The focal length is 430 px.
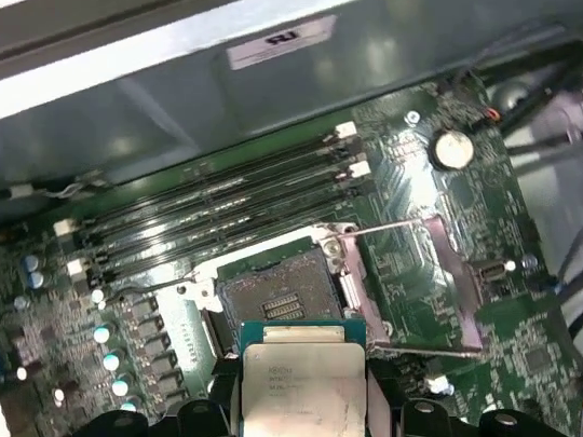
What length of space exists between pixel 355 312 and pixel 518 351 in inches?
3.70

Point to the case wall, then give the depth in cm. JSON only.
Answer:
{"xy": [259, 98], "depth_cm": 16.6}

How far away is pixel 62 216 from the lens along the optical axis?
0.22 metres

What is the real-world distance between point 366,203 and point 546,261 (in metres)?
0.11

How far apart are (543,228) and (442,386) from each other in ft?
0.37

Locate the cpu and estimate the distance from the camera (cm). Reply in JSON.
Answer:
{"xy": [301, 396], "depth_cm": 15.1}

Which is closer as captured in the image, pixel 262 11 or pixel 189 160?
pixel 262 11

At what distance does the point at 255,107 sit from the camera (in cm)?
17.7

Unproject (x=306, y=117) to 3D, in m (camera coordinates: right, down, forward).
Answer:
(0.007, -0.053, 0.223)

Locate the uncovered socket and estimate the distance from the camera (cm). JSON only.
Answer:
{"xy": [280, 295], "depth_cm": 22.6}

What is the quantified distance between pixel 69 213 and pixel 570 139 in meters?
0.28

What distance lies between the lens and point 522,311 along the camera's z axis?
0.779ft

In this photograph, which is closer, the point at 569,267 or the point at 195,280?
the point at 195,280

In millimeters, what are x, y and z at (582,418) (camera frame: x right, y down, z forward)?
(159, 110, 239)

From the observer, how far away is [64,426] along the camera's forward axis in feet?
0.73

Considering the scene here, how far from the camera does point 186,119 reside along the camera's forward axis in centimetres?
15.7

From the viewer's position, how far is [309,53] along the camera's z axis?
134mm

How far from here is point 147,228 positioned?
0.22 metres

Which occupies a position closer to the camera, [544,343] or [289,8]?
[289,8]

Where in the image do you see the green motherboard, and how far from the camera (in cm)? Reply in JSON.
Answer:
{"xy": [421, 195], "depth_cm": 23.4}

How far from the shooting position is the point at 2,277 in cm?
22.2
